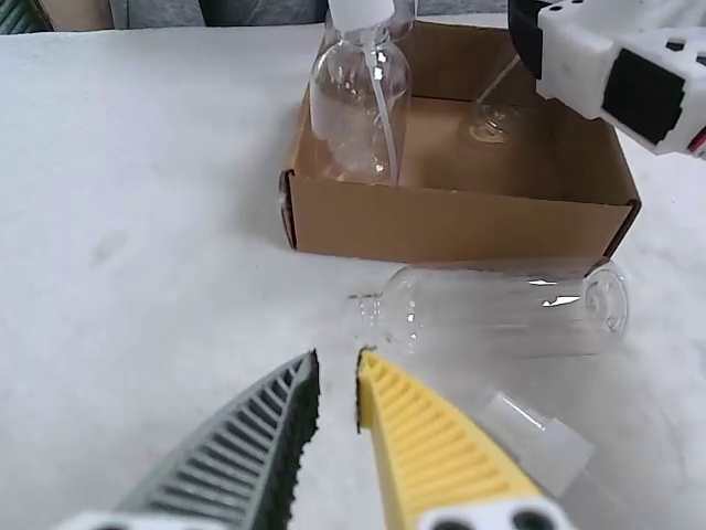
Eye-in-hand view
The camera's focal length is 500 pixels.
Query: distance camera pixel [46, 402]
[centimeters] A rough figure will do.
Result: Its depth is about 19cm.
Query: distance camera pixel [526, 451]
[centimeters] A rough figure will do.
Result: Its depth is about 18cm.
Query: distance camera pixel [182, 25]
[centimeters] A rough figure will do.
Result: Its depth is about 41cm.
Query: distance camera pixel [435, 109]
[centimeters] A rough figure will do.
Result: Its depth is about 32cm.
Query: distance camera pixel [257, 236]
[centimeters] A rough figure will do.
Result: Its depth is about 25cm.
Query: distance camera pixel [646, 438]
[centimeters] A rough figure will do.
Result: Its depth is about 19cm.
